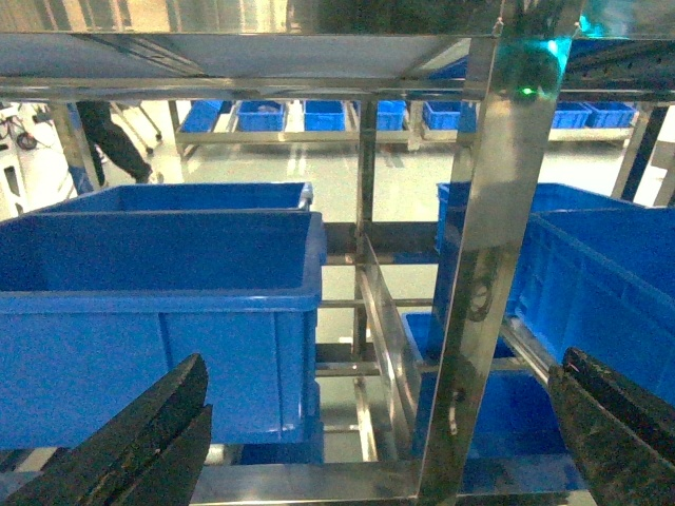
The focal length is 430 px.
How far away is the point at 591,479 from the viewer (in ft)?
0.294

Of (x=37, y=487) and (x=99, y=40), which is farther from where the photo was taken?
(x=99, y=40)

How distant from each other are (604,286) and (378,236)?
0.690 meters

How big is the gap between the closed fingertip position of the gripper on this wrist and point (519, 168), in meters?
0.177

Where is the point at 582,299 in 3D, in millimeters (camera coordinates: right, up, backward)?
(276, -43, -498)

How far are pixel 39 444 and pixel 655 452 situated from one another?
1.746ft

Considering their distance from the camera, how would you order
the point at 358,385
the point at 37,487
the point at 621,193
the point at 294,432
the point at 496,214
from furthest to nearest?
the point at 358,385 > the point at 621,193 > the point at 294,432 > the point at 496,214 > the point at 37,487

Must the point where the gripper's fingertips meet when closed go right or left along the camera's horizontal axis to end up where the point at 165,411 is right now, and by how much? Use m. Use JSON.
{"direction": "left", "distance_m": 0.043}

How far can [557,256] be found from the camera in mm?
543

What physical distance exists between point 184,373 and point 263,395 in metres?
0.347

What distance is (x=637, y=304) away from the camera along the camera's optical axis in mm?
406

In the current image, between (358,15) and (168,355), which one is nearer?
(358,15)

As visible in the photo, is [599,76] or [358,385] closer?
[599,76]

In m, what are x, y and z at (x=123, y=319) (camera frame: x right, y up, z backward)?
(-0.195, -0.050, -0.372)

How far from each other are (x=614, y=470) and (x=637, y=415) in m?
0.015

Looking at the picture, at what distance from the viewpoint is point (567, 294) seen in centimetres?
52.8

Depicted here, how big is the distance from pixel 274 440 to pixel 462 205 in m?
0.314

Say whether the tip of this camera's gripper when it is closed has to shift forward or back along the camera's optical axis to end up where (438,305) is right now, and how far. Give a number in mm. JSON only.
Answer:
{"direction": "forward", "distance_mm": 214}

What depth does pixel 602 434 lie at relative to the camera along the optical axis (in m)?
0.084

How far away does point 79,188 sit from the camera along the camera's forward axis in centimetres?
99.0

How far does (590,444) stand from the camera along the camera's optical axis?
0.290ft

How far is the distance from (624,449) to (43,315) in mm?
428

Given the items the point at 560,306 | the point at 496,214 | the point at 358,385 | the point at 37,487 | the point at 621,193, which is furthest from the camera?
the point at 358,385

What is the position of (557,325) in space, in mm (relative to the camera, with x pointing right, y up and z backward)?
(274, -81, -555)

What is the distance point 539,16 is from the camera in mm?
193

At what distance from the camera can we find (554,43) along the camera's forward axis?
0.659 ft

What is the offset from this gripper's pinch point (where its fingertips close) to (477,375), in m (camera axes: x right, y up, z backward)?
(0.088, -0.061, -0.217)
